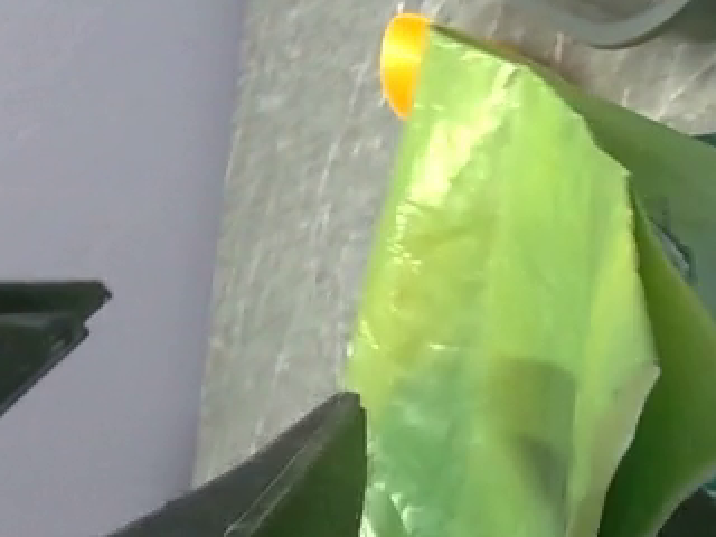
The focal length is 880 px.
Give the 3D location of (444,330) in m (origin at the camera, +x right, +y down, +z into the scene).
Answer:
(0.014, 0.010, 0.140)

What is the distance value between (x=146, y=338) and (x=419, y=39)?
1.704 ft

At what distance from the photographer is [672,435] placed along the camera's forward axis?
8.8 cm

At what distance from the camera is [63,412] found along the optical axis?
2.866ft

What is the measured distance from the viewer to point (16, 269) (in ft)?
2.824

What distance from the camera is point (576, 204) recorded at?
4.39 inches

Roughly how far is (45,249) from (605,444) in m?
0.843

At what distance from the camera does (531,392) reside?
0.116 m

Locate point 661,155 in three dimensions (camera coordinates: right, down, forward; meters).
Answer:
(0.049, -0.018, 0.137)

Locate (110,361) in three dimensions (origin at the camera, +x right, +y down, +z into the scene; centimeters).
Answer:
(-23.4, 9.0, 89.2)

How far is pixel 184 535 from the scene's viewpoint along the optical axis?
0.087 meters

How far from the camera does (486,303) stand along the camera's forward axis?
5.15 inches

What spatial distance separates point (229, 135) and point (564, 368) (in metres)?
0.868

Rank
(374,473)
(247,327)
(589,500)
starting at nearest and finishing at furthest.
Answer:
(589,500)
(374,473)
(247,327)

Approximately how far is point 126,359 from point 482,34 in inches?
20.89

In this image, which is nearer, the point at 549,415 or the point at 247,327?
the point at 549,415

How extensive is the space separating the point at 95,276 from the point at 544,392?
82.3 centimetres

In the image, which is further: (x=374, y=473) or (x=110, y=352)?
(x=110, y=352)

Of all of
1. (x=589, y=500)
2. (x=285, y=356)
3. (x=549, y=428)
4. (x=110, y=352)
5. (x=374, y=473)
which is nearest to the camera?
(x=589, y=500)

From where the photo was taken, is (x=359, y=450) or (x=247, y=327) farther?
(x=247, y=327)

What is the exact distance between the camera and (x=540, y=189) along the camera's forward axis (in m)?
0.122

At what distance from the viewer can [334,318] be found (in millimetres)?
650

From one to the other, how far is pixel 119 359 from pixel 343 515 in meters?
0.811
